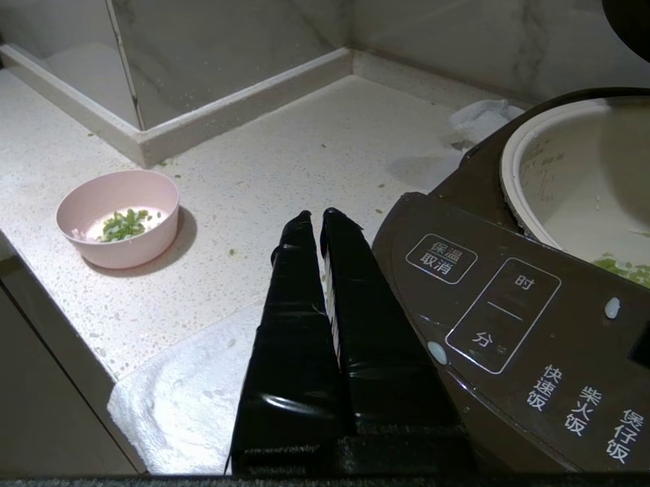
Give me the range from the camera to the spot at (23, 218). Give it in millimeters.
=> 468 millimeters
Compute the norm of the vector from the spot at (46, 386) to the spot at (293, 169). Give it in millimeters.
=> 500 millimeters
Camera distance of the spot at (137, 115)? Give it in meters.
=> 0.515 meters
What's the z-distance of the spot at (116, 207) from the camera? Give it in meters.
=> 0.472 meters
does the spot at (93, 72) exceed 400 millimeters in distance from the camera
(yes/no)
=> Yes
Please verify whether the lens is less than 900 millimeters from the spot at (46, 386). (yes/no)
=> Yes
